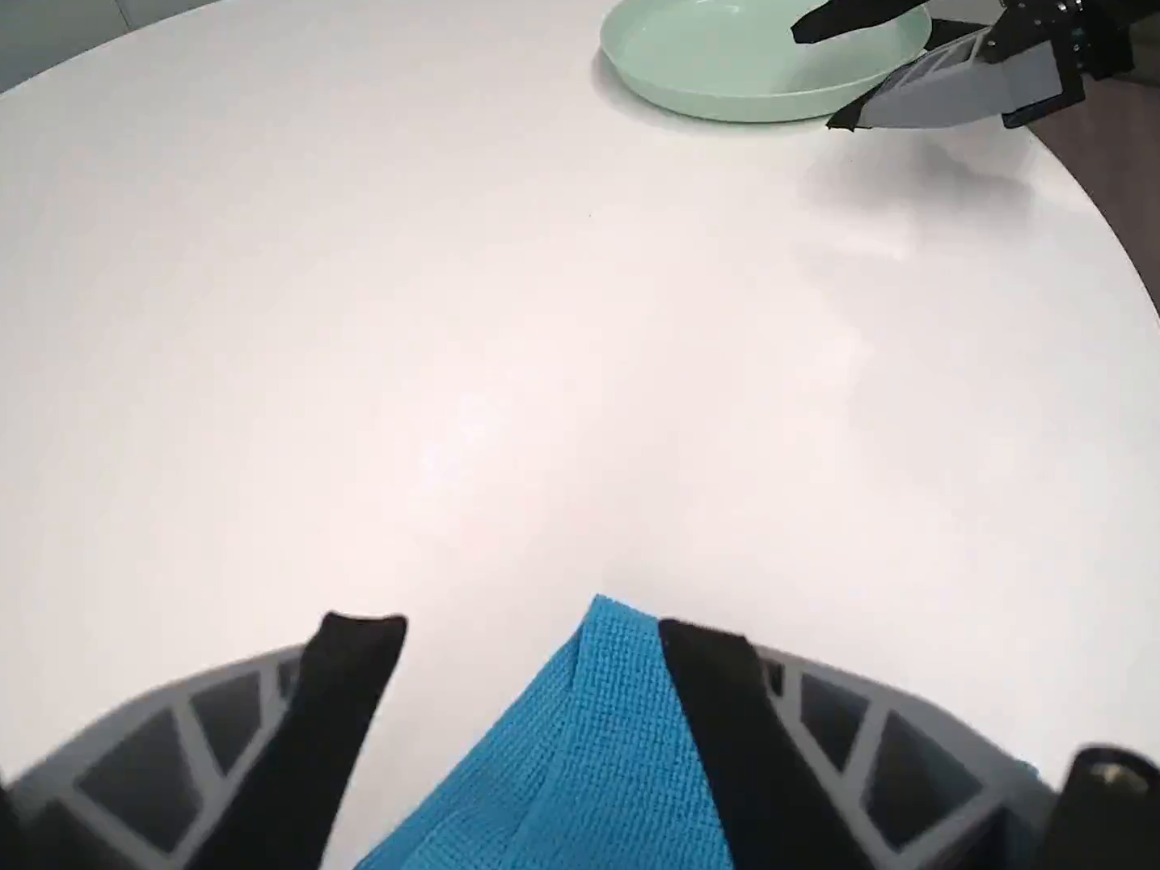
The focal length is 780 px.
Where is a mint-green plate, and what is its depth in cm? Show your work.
Pixel: (699, 44)
Edge pixels: (601, 41), (925, 41)
Size in the image = 925 − 601 = 324 px
Physical size ≈ 18.1 cm
Depth = focal length × physical size ÷ size in the image = 780 × 18.1 ÷ 324 = 43.6 cm
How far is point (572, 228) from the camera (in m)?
0.362
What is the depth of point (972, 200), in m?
0.332
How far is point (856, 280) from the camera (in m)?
0.311
